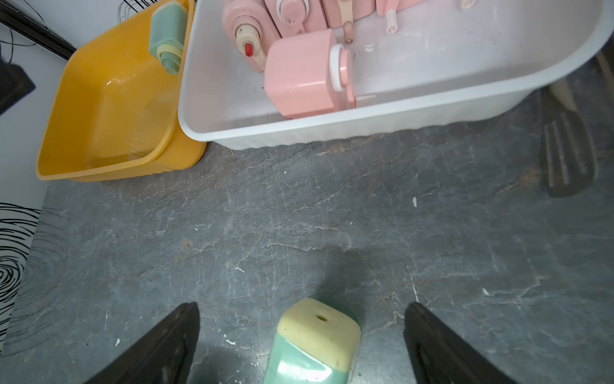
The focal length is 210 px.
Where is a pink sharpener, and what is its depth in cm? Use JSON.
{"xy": [308, 74], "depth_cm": 18.1}
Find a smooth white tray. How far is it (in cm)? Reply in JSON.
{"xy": [459, 66], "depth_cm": 20.8}
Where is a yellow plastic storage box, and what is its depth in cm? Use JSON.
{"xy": [114, 135], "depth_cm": 42.8}
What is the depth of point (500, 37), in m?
0.198
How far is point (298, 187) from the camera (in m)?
0.253
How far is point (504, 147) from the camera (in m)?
0.184
